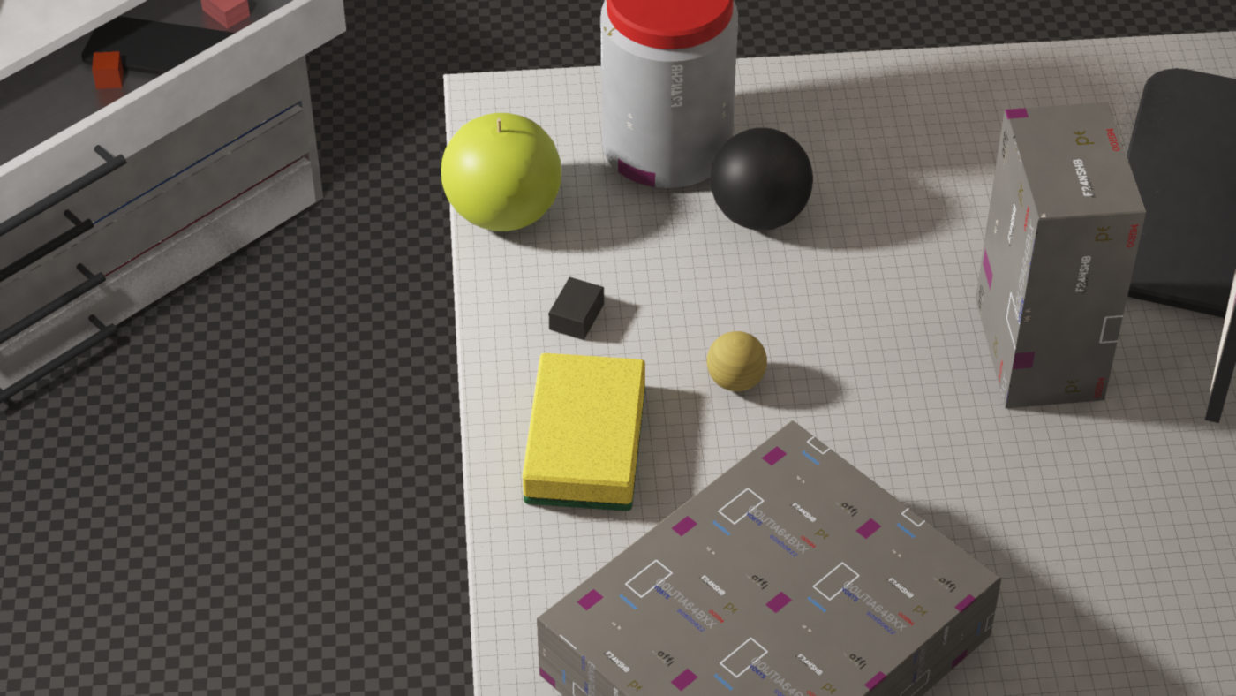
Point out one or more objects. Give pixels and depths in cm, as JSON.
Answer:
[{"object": "block", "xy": [576, 308], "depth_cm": 157.1}]

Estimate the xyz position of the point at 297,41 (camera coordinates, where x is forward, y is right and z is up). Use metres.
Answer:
(2.597, -0.332, 0.317)

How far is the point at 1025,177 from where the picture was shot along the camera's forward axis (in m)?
1.438

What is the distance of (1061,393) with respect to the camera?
153.3cm

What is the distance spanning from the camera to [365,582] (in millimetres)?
2585

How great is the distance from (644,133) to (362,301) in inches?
49.73

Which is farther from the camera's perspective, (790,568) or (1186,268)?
(1186,268)

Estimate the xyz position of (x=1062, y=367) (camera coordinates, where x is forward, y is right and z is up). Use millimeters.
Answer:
(1514, 269, -12)

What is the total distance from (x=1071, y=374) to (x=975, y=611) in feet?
0.666

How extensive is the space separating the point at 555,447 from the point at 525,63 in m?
1.685

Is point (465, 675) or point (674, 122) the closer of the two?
point (674, 122)

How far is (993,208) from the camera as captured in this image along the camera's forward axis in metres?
1.526

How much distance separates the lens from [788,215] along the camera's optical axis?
1.610 m

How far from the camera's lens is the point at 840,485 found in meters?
1.427

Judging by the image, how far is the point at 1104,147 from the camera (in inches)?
57.23

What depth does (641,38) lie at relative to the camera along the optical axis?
157.1cm

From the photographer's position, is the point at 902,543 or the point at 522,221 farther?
the point at 522,221

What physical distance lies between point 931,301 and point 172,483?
1281 mm
